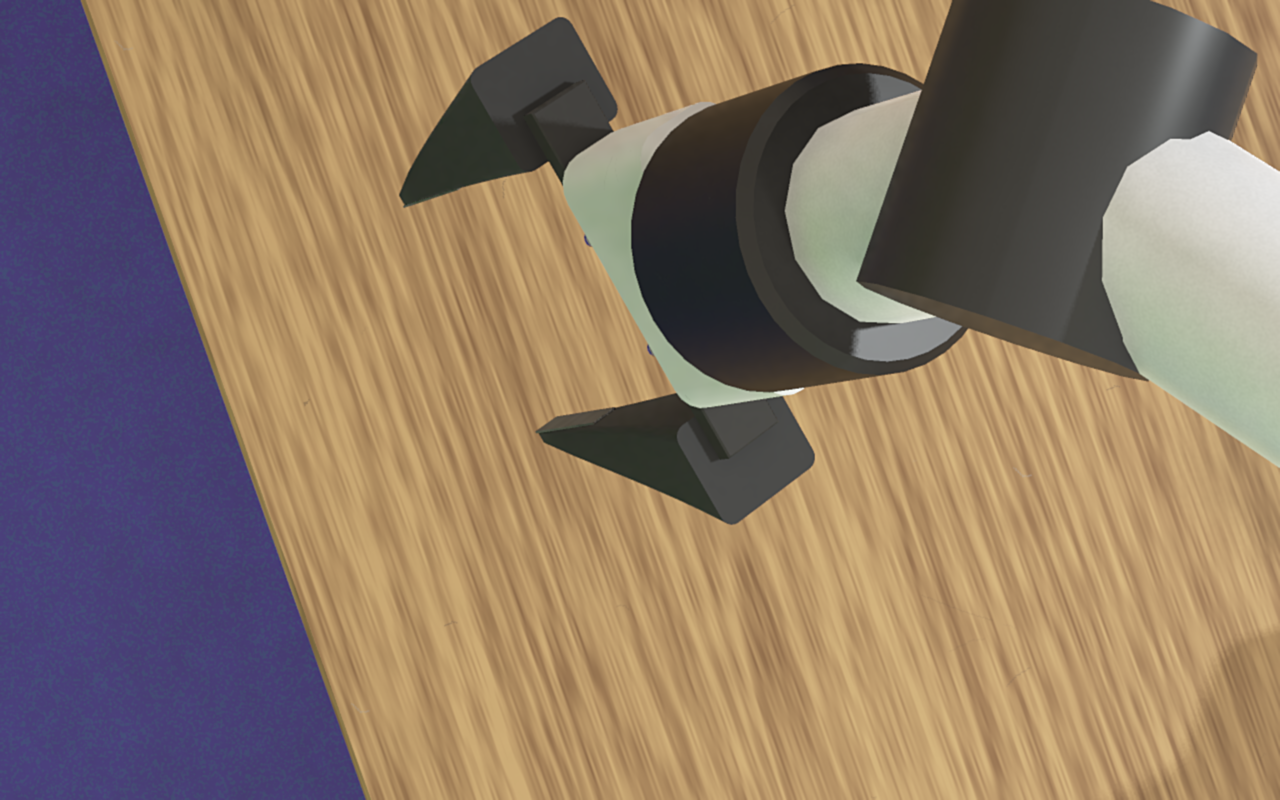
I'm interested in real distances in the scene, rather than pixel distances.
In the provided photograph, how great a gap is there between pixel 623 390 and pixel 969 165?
394 mm

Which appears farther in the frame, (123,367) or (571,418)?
(123,367)

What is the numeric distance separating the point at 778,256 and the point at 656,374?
1.027ft

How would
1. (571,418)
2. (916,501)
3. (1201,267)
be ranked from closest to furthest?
(1201,267) → (571,418) → (916,501)

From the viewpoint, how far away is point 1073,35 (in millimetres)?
604

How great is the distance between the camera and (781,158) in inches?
26.97

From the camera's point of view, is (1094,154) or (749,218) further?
(749,218)

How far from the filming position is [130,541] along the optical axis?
1.708 metres

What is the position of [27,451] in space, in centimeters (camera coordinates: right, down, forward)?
(-35.4, 3.0, 170.8)

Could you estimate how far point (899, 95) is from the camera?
27.66 inches

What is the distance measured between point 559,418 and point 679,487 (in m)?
0.082

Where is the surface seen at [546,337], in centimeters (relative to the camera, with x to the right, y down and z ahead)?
(-3.1, -2.1, 99.4)

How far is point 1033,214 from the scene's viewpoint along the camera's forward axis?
60.3 centimetres

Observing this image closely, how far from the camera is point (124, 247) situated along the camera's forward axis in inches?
67.21

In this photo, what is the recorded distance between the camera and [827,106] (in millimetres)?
692

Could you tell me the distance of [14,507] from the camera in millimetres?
1708

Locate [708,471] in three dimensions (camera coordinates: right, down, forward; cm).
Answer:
(1.9, 1.9, 80.0)

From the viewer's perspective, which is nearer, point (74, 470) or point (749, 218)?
point (749, 218)

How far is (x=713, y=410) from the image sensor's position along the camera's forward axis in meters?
0.795

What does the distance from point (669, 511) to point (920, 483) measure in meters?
0.085

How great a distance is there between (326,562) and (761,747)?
0.159 m

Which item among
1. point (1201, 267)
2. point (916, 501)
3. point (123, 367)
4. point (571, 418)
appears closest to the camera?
point (1201, 267)

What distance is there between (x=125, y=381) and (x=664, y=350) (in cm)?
97.8
